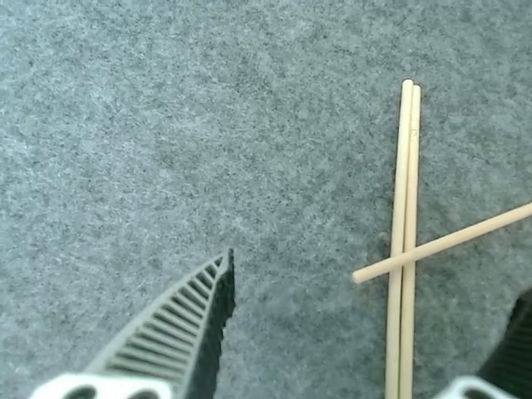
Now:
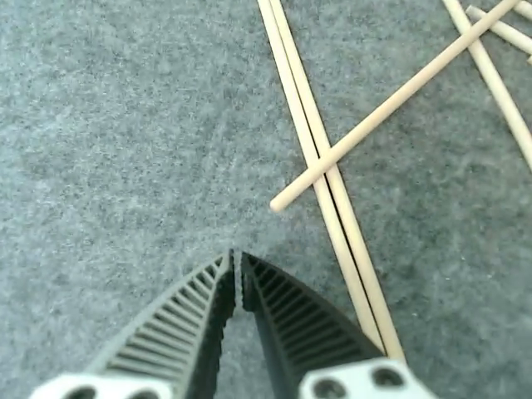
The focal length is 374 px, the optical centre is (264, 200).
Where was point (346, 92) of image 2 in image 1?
[444, 199]
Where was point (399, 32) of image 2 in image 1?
[506, 163]
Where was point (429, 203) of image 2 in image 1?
[474, 321]
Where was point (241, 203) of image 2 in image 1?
[324, 259]
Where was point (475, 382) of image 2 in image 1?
out of view
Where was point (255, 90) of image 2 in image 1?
[370, 164]
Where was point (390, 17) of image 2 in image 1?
[503, 147]
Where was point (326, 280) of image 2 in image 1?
[370, 352]
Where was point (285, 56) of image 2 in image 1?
[407, 147]
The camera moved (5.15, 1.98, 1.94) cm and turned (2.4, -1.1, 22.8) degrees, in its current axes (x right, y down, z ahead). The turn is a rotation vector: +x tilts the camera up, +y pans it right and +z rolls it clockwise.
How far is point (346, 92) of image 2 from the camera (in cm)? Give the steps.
Match in image 1: (444, 199)
Lens distortion: small
Without the rotation = (444, 199) rotated by (-2.4, 1.1, -22.8) degrees = (441, 143)
Disparity in x = 441 - 346 = 95 px
Pixels from centre = 441 - 264 = 177 px
Depth = (focal length * move right - pixels from centre * move ahead) / disparity = (374 * 5.15 - 177 * 1.94) / 95 = (1926.1 - 343.38) / 95 = 1582.72 / 95 = 16.7 cm
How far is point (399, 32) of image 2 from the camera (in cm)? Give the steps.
Match in image 1: (506, 163)
Lens distortion: small
Without the rotation = (506, 163) rotated by (-2.4, 1.1, -22.8) degrees = (484, 86)
Disparity in x = 484 - 399 = 85 px
Pixels from centre = 484 - 264 = 220 px
Depth = (focal length * move right - pixels from centre * move ahead) / disparity = (374 * 5.15 - 220 * 1.94) / 85 = (1926.1 - 426.8) / 85 = 1499.3 / 85 = 17.6 cm
